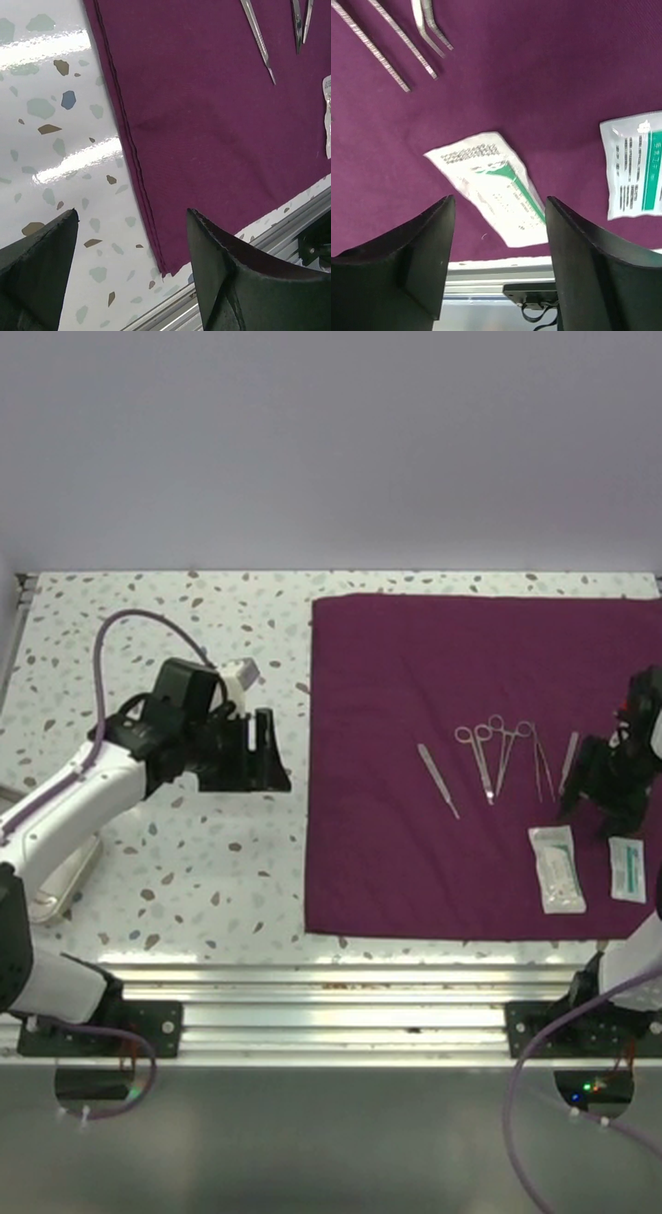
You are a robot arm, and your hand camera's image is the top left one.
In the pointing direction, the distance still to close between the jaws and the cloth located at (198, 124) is fifteen centimetres.
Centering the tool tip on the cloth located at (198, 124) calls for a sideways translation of six centimetres to the right.
